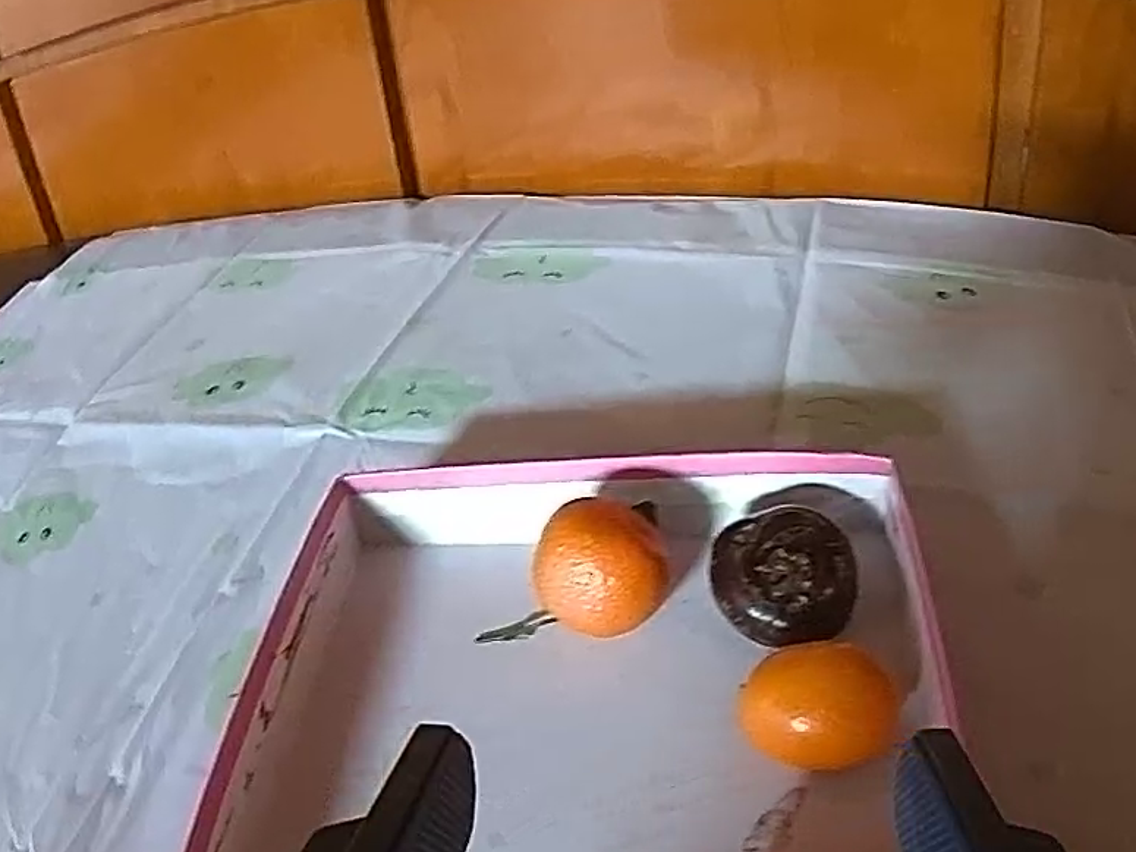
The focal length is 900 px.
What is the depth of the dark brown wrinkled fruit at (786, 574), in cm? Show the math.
Actual span ~ 4.2 cm
Edge pixels: (712, 586), (855, 564)
Apparent span = sqrt((855 - 712)**2 + (586 - 564)**2) = 145 px
Distance = focal length * actual span / apparent span = 900 * 4.2 / 145 = 26.1 cm
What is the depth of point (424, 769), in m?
0.103
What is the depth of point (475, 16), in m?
0.472
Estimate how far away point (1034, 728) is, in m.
0.239
